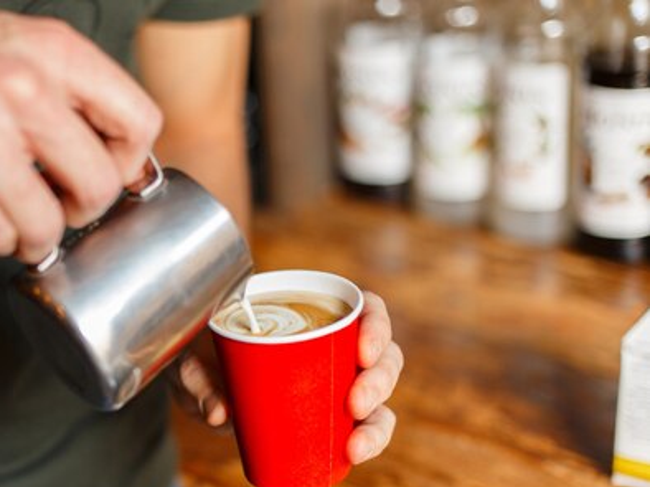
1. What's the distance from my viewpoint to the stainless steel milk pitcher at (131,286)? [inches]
32.5
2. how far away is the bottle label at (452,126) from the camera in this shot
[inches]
58.0
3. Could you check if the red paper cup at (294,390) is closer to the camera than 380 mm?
no
